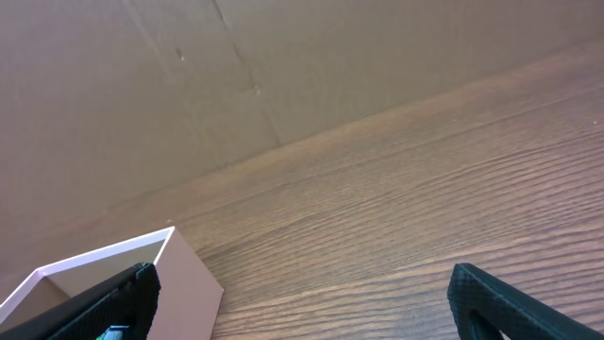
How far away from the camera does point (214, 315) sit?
1.062ft

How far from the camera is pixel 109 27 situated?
1.715 ft

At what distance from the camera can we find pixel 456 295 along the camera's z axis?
91 mm

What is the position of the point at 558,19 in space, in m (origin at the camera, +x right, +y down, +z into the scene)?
(0.439, -0.253, 0.515)

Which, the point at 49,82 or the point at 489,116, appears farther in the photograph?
the point at 49,82

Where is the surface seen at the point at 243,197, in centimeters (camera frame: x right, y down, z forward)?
(-9.4, 4.9, 52.1)

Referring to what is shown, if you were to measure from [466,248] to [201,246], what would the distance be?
34.3 centimetres

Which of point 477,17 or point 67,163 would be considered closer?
point 477,17

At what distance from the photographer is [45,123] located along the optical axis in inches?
24.01

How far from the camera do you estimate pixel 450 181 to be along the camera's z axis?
1.211ft

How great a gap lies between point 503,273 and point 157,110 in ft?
1.974

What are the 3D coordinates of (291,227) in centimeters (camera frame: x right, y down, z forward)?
(-1.1, 7.8, 40.9)

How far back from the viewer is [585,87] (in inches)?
16.62

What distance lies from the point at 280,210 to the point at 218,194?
0.550 feet

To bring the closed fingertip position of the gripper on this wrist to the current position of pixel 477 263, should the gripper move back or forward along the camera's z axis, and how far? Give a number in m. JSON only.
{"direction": "forward", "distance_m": 0.175}

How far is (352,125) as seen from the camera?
1.963ft

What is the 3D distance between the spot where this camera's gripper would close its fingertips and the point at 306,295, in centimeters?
23.4

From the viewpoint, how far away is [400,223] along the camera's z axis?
0.344 metres

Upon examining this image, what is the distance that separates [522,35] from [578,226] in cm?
41.3

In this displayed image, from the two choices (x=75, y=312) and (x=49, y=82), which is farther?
(x=49, y=82)

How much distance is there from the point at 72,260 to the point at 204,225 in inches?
7.25

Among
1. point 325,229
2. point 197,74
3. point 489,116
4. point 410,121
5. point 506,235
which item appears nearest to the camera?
point 506,235

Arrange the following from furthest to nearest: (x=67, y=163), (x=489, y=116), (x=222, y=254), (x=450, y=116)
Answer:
(x=67, y=163) → (x=450, y=116) → (x=489, y=116) → (x=222, y=254)

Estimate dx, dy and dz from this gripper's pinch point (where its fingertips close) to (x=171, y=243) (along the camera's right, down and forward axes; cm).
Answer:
(-12.2, 3.6, 19.7)

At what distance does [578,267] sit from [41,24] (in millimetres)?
785

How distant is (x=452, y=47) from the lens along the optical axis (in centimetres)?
53.9

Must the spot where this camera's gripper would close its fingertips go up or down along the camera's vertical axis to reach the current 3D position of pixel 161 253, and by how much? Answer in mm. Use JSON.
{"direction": "down", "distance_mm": 42}
